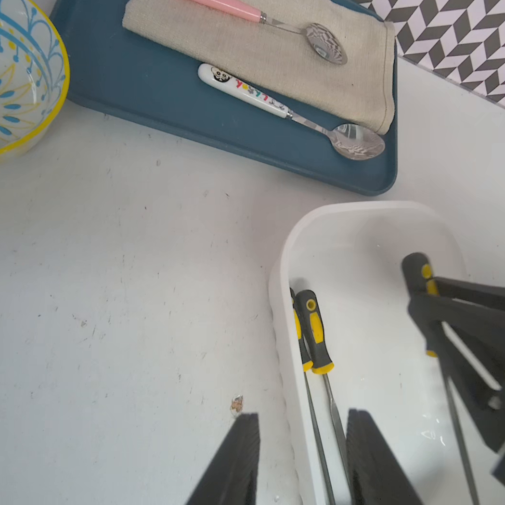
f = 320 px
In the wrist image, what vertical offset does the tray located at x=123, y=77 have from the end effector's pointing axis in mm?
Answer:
74 millimetres up
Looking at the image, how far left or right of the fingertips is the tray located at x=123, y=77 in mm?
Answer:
134 millimetres to the left
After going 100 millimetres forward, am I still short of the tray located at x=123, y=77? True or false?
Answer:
True
